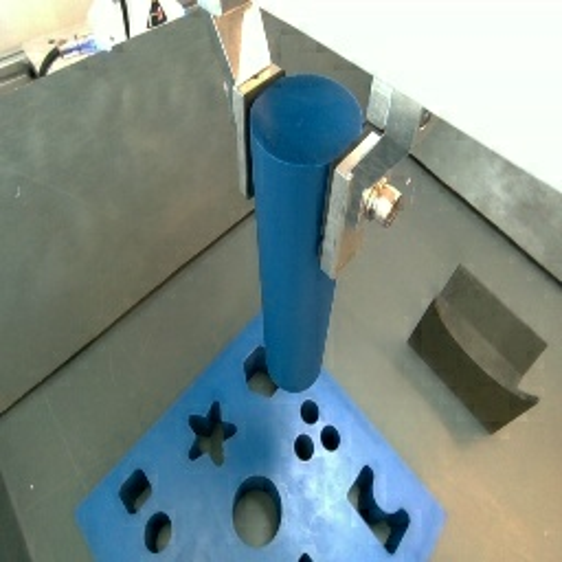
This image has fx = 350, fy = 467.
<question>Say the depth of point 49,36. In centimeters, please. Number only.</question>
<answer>65.8</answer>
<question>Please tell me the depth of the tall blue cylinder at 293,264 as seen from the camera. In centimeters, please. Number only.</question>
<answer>14.7</answer>
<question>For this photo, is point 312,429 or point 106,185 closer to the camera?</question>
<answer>point 312,429</answer>
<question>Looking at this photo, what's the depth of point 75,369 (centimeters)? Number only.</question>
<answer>38.9</answer>
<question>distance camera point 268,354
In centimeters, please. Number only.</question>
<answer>21.8</answer>
